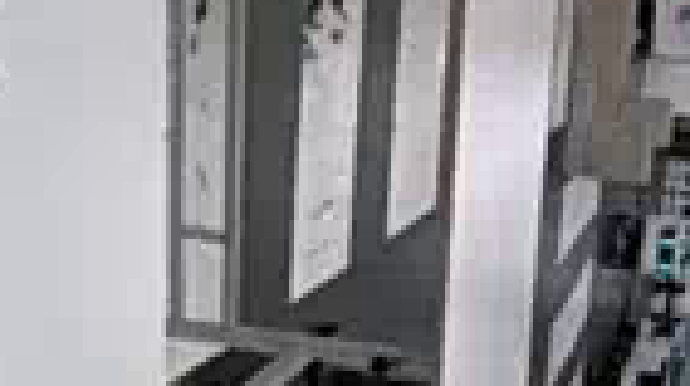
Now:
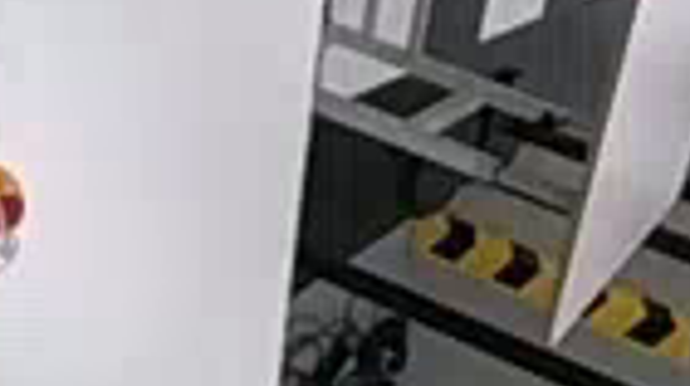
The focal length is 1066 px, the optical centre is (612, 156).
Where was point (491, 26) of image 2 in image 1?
[300, 286]
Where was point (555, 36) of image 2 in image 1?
[365, 283]
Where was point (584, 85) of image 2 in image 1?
[405, 324]
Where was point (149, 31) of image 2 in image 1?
[4, 324]
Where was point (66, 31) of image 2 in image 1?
out of view
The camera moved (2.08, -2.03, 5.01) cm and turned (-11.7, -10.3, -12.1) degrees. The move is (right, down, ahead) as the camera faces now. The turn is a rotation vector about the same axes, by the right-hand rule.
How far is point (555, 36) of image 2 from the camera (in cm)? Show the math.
In image 1: (365, 283)
Lens distortion: small
Corrected for the turn = (365, 283) rotated by (11.7, 10.3, 12.1) degrees = (562, 32)
Disparity in x = 562 − 555 = 7 px, too small to triangulate
Depth by eye ≈ 326.4 cm
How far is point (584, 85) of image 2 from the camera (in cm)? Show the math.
In image 1: (405, 324)
Lens distortion: small
Corrected for the turn = (405, 324) rotated by (11.7, 10.3, 12.1) degrees = (592, 79)
Disparity in x = 592 − 584 = 8 px, too small to triangulate
Depth by eye ≈ 375.1 cm
